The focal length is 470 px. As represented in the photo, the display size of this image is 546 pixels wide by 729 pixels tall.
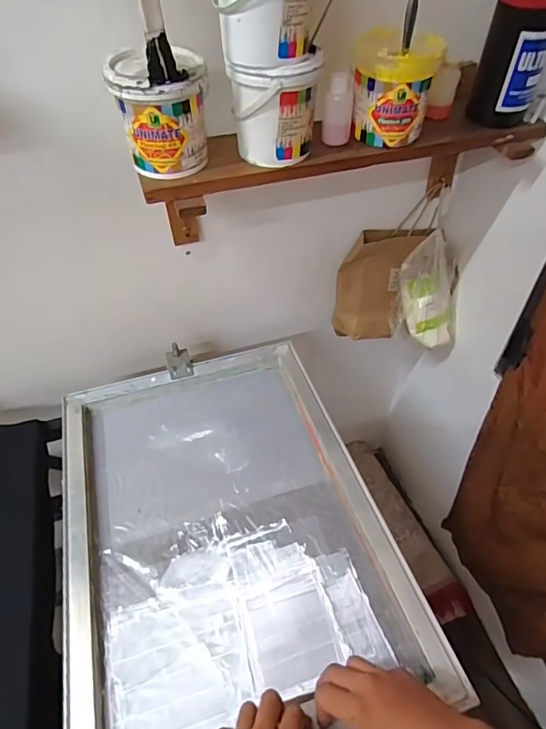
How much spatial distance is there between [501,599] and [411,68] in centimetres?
119.4

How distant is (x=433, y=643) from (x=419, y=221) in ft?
2.65

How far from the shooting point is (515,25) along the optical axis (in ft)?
2.11

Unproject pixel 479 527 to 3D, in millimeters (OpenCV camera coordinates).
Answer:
(532, 421, 1206)

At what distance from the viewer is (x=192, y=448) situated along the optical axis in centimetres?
83.2

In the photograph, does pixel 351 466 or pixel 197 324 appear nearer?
pixel 351 466

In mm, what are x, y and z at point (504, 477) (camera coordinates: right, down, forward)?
(535, 260, 1081)

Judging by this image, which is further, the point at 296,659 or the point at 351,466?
the point at 351,466

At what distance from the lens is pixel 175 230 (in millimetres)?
883

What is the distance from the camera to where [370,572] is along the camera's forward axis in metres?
0.66

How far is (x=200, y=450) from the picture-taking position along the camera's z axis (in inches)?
32.63

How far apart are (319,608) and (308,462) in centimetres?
23.1

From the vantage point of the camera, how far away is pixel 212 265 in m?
0.98

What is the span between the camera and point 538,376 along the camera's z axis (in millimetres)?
902

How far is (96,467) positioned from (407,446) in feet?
3.45

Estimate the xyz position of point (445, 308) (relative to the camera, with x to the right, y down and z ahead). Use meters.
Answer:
(0.400, -0.130, 1.086)

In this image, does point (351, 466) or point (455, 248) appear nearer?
point (351, 466)

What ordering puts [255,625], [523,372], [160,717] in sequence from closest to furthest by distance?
[160,717] → [255,625] → [523,372]

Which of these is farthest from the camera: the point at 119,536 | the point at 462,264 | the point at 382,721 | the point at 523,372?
the point at 462,264

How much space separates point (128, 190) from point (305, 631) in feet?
2.51

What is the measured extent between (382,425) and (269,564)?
100.8 centimetres

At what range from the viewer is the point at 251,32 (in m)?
0.54

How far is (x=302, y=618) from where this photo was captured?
2.059ft
